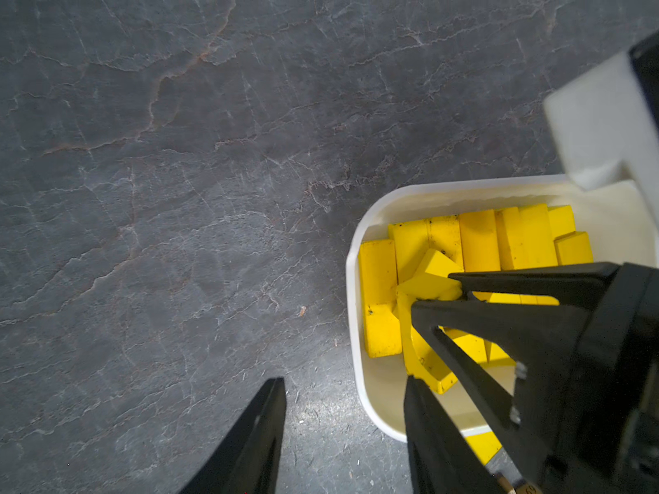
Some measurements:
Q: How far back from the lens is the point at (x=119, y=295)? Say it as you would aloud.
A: nine inches
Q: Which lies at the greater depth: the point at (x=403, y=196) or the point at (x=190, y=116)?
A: the point at (x=190, y=116)
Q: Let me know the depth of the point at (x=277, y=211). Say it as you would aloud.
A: nine inches
